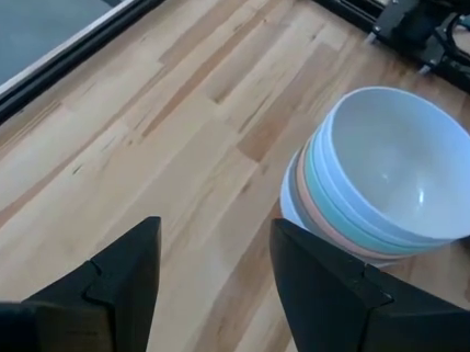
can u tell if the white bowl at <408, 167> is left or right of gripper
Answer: Right
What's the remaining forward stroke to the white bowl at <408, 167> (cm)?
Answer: Approx. 23.4 centimeters
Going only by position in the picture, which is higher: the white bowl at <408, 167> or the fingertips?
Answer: The white bowl at <408, 167>
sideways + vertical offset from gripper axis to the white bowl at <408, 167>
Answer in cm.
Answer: Right 20.5 centimeters, down 5.7 centimeters
